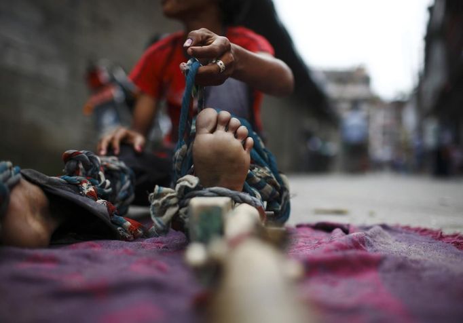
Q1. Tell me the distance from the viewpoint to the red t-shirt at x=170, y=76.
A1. 136.3 cm.

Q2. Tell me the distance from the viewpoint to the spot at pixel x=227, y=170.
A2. 85.7 cm.

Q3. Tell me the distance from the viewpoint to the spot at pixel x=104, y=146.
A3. 123.7 cm.

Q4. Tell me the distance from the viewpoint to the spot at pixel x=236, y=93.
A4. 109.6 cm.

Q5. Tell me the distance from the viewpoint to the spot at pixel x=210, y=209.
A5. 77.7 cm.

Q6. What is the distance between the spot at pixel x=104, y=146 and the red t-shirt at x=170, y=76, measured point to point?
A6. 25.1 cm.

